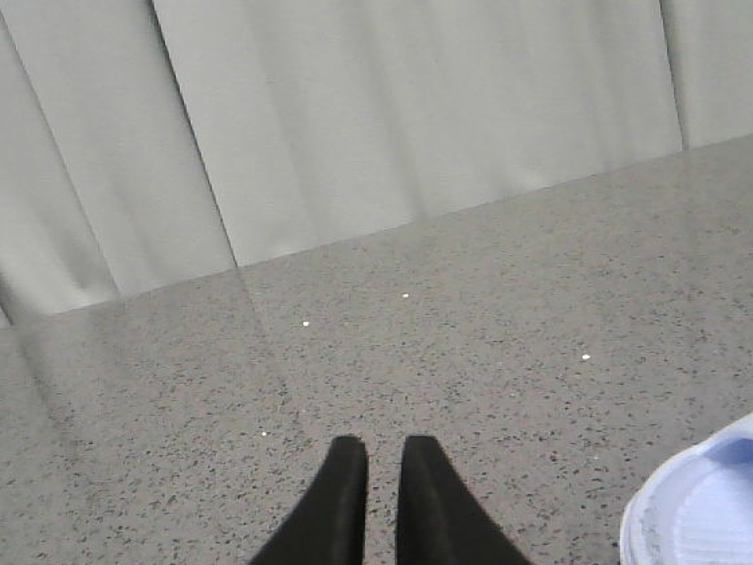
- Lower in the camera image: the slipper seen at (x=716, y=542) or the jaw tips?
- In the camera image, the slipper seen at (x=716, y=542) appears lower than the jaw tips.
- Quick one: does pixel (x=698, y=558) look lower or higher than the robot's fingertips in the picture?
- In the picture, pixel (x=698, y=558) appears lower than the robot's fingertips.
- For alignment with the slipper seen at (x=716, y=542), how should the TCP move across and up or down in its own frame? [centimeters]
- It's 9.0 cm to the right and 5.3 cm down in the gripper's frame.
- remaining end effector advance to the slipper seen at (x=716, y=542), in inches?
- Approx. 1.8 in.
